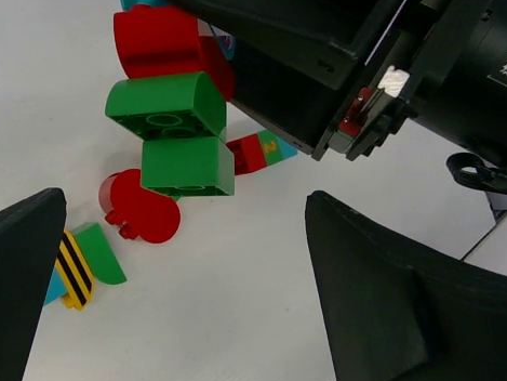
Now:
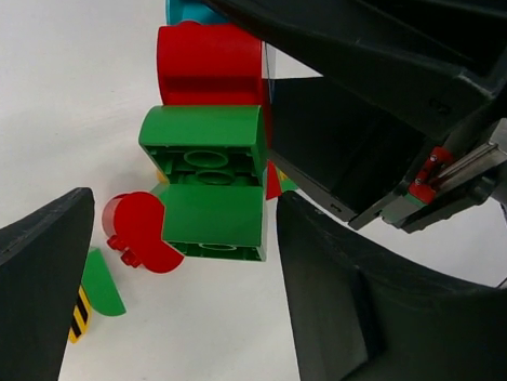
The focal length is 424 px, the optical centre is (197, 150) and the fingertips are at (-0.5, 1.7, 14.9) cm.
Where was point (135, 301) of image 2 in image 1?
[135, 271]
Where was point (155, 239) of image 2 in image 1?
[149, 211]
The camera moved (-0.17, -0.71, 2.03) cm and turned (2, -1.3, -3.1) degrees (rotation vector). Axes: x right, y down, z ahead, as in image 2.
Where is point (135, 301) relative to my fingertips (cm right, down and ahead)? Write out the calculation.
In image 1: (135, 271)
Lens distortion: small
With the camera's turn undone = (135, 271) rotated by (-2, 1.3, 3.1) degrees = (137, 283)
Disparity in y = 283 - 301 = -18 px
Pixels from centre = 283 - 150 = 133 px
Depth = (focal length · move down - pixels from centre · move ahead) / disparity = (424 · (-0.71) - 133 · 2.03) / (-18) = (-301.04 - 269.99) / (-18) = -571.03 / (-18) = 31.7 cm
Right of the camera = (x - centre x) · depth / focal length = (135 - 197) · 31.7 / 424 = -4.6 cm
Down from the camera = (y - centre y) · depth / focal length = (301 - 150) · 31.7 / 424 = 11.3 cm
Offset = (right, down, depth) - fingertips = (-4.6, 11.3, 31.7) - (-0.5, 1.7, 14.9) = (-4.1, 9.6, 16.8) cm
Between the fingers? no
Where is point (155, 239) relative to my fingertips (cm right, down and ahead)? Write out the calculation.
In image 1: (149, 211)
Lens distortion: small, but the shift is too small to rely on once the turn is undone
Depth by eye ≈ 29.4 cm
Right of the camera = (x - centre x) · depth / focal length = (155 - 197) · 29.4 / 424 = -2.9 cm
Down from the camera = (y - centre y) · depth / focal length = (239 - 150) · 29.4 / 424 = 6.2 cm
Offset = (right, down, depth) - fingertips = (-2.9, 6.2, 29.4) - (-0.5, 1.7, 14.9) = (-2.4, 4.5, 14.5) cm
Between the fingers? no
